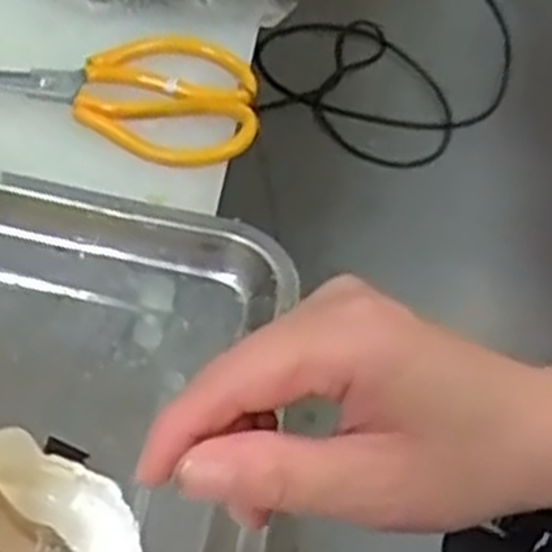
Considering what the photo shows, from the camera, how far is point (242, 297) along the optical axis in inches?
20.10

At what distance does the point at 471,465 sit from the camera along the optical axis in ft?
0.887

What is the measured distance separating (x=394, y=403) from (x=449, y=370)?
0.69 inches

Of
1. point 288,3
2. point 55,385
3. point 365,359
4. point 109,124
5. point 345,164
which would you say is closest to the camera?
point 365,359

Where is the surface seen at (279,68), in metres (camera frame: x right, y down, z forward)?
(0.006, -0.447, 2.182)

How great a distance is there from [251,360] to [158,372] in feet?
0.707

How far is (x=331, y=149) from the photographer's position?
76.28 inches

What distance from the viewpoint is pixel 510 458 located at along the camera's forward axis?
0.273m

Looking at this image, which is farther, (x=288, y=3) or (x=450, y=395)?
(x=288, y=3)

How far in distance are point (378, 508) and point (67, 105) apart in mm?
369

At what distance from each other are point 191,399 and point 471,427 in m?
0.073

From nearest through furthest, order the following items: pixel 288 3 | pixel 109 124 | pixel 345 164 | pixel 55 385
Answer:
pixel 55 385 → pixel 109 124 → pixel 288 3 → pixel 345 164

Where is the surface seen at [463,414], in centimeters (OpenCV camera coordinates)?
(4.8, 3.5, 26.7)

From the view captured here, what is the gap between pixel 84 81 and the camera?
570 millimetres

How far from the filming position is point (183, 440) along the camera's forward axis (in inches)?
10.64

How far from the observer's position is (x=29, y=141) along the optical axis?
0.582m

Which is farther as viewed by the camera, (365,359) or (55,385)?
(55,385)

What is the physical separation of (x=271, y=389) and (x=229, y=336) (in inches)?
9.14

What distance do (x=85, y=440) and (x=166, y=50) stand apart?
0.847 feet

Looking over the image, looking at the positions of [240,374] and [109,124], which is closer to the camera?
[240,374]

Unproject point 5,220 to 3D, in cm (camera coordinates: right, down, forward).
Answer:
(-13.7, -2.8, 50.5)

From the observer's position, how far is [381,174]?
1.974 meters

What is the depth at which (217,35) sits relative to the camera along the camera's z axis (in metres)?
0.633
